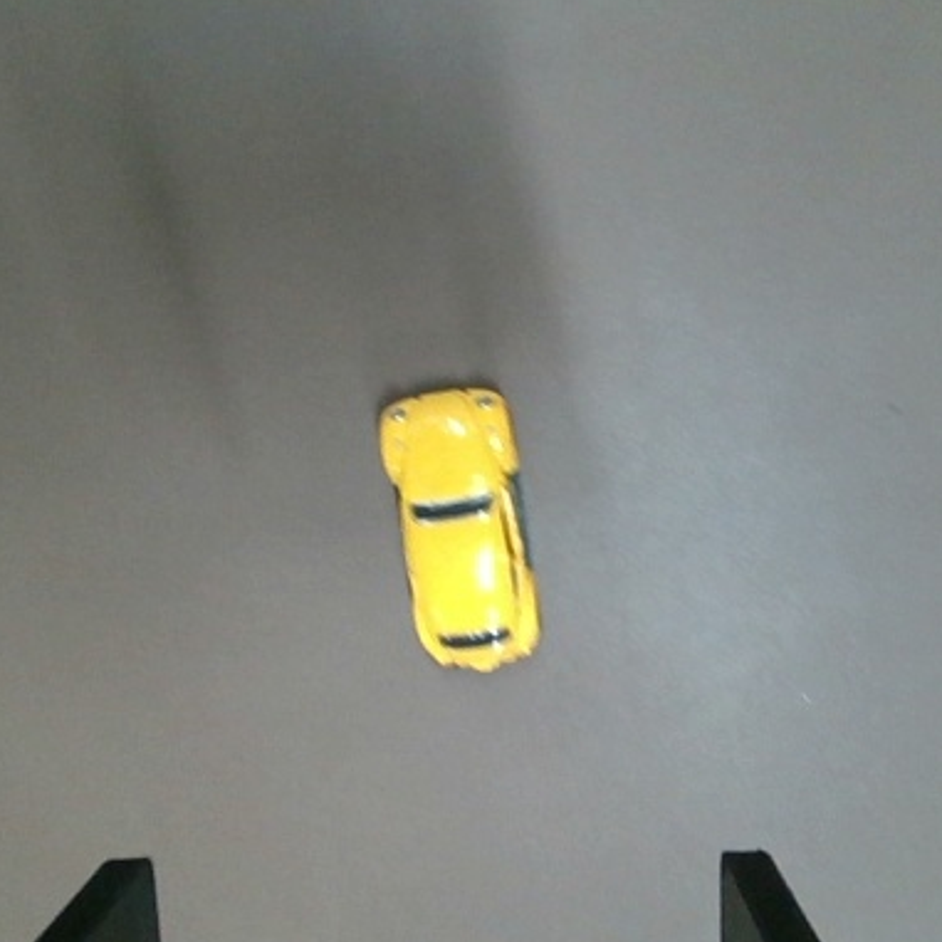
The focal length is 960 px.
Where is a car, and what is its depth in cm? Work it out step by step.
Pixel: (458, 527)
Endpoints: (437, 388), (487, 670)
Size in the image = √((487 − 437)² + (670 − 388)²) = 286 px
True size ≈ 10.3 cm
Distance from the camera = focal length × true size / size in the image = 960 × 10.3 / 286 = 34.6 cm
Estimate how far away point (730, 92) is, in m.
0.321
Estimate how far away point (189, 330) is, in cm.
34.4
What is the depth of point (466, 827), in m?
0.388
